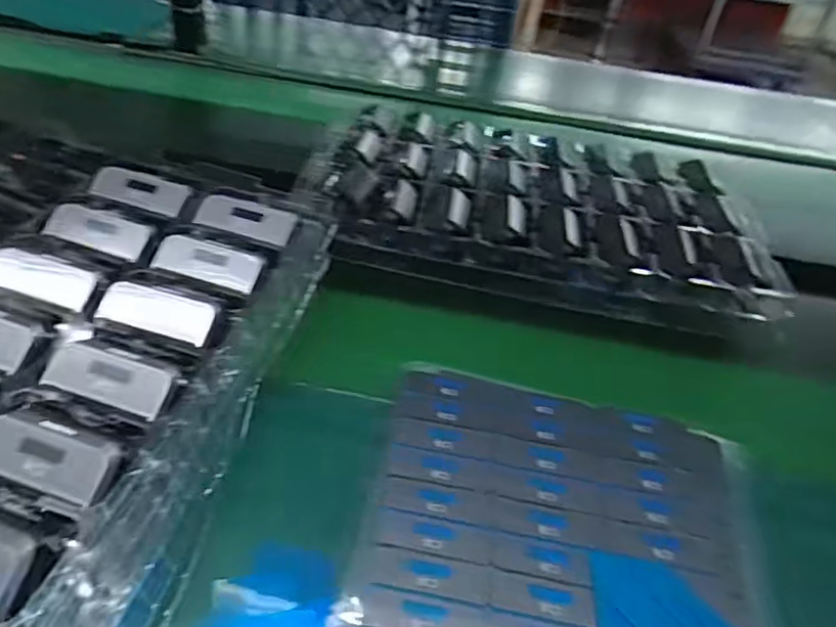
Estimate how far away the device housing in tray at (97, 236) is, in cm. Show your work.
Edges: (50, 214), (146, 246)
Actual span ≈ 7.4 cm
Span in pixels = √((146 - 50)² + (246 - 214)²) = 101 px
Focal length ≈ 650 px
Distance = focal length · actual span / span in pixels = 650 · 7.4 / 101 = 47.6 cm
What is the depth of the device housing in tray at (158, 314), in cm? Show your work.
Edges: (102, 296), (220, 334)
Actual span ≈ 8.1 cm
Span in pixels = √((220 - 102)² + (334 - 296)²) = 124 px
Distance = focal length · actual span / span in pixels = 650 · 8.1 / 124 = 42.5 cm
